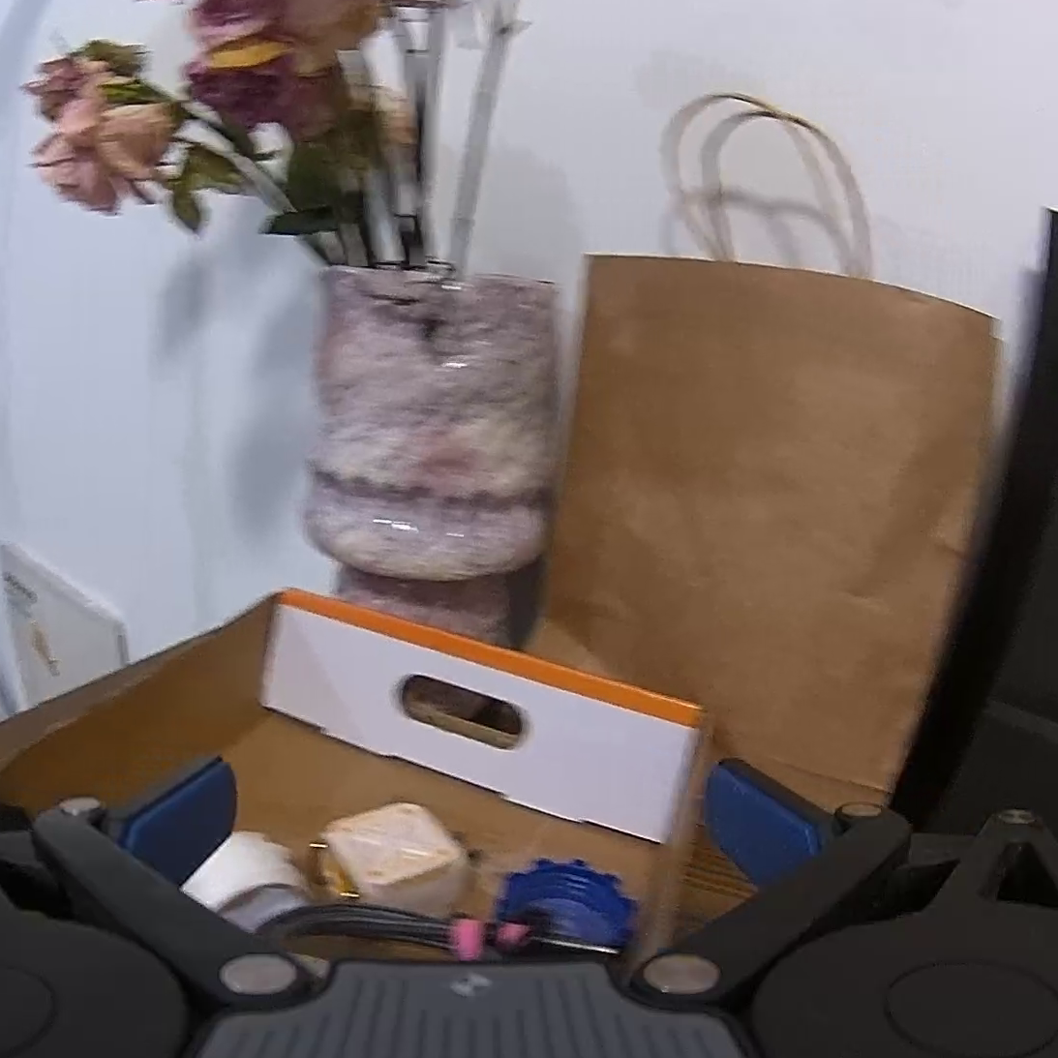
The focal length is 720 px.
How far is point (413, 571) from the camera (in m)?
0.346
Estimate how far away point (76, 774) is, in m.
0.258
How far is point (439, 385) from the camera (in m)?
0.316
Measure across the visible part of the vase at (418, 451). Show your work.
Actual size ≈ 12.0 cm
Edges: (318, 443), (554, 463)
Size in the image = sqrt((554 - 318)^2 + (463 - 443)^2) = 237 px
